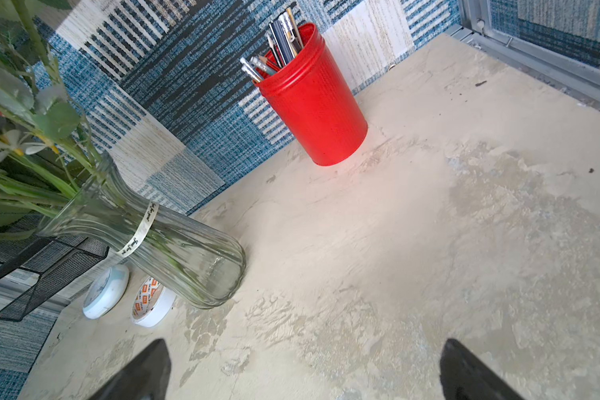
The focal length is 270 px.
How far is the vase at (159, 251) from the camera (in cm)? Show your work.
Real size: about 21.0 cm
Edges: (75, 195), (228, 298)
Size in the image = sqrt((228 - 75)^2 + (298 - 195)^2) = 184 px
Distance from the camera = focal length * real size / size in the image = 270 * 21.0 / 184 = 30.8 cm
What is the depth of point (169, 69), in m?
0.462
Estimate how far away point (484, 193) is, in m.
0.268
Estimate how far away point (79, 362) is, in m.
0.528
